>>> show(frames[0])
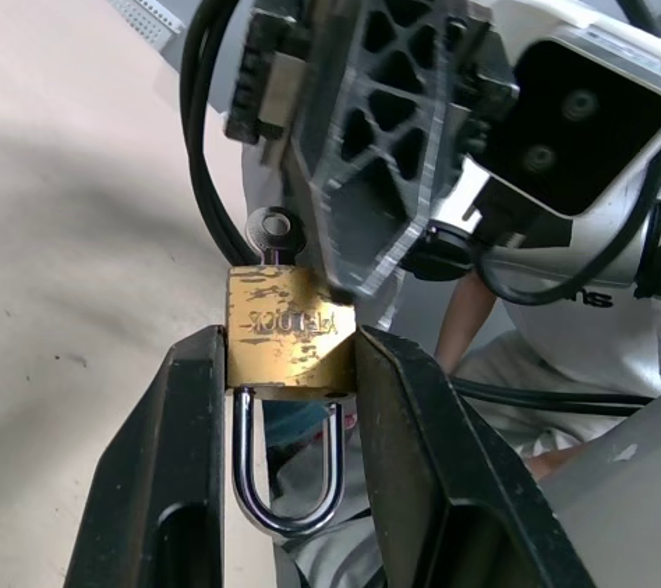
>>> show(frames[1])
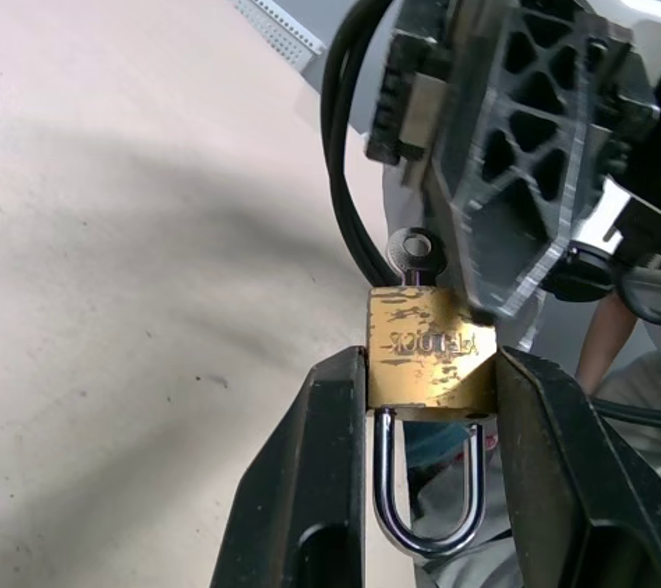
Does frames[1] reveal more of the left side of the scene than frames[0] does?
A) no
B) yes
B)
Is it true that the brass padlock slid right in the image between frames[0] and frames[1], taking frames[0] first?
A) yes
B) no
A)
